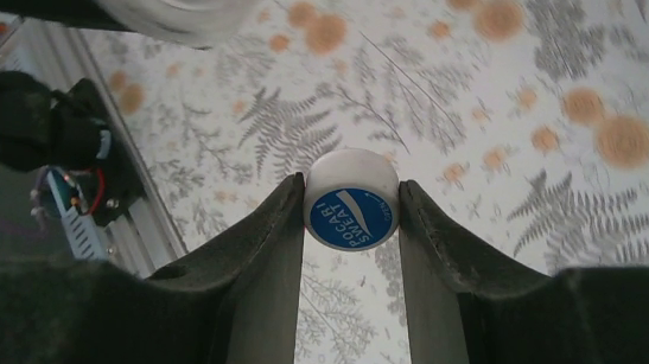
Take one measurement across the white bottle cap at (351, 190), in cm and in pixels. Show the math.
Real size ≈ 3.2 cm
Edge pixels: (351, 149), (351, 250)
Size in pixels = 250 - 149 = 101 px
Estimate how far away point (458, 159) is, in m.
0.398
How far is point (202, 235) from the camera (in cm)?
47.9
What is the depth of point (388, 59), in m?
0.449
